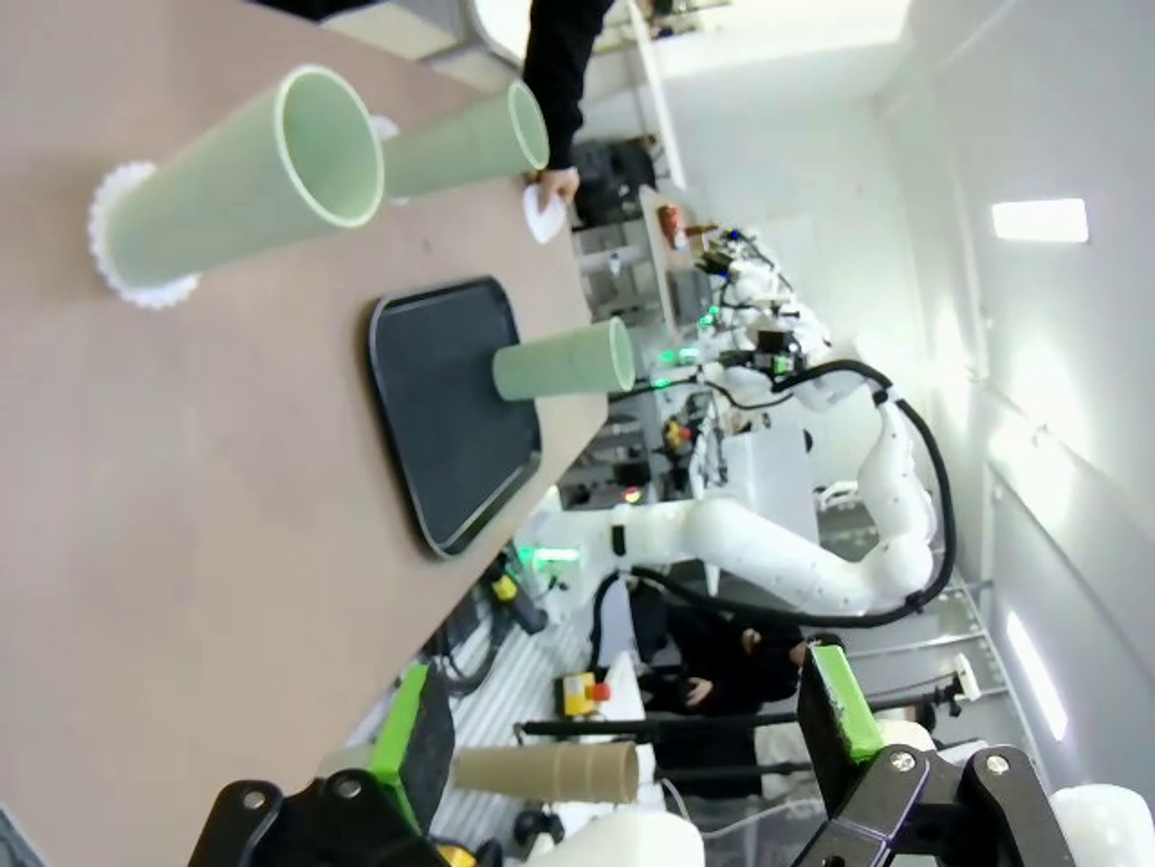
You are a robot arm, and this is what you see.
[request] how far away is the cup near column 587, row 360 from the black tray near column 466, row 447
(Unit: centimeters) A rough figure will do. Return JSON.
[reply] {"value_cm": 17}
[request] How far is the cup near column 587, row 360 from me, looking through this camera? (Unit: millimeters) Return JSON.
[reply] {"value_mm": 750}
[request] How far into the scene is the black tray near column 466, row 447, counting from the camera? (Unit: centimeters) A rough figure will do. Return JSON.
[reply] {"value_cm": 72}
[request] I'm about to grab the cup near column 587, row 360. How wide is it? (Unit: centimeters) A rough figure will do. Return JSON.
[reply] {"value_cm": 7}
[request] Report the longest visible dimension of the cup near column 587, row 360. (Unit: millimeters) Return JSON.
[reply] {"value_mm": 170}
